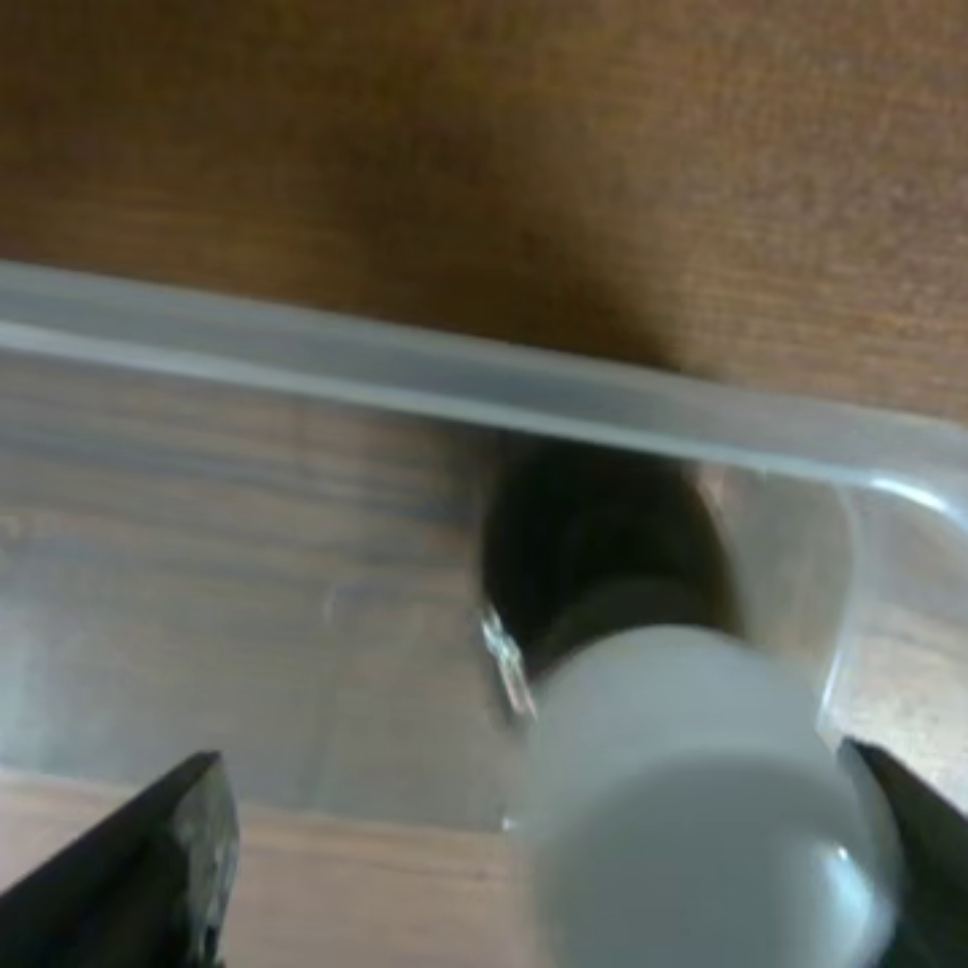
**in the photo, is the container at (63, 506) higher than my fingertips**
Yes.

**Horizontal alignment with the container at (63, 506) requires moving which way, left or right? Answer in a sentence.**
From the hand's current position, the container at (63, 506) is to the left.

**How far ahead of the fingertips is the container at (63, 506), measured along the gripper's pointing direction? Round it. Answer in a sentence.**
For the fingertips to be even with the container at (63, 506), the arm must advance 0.09m.

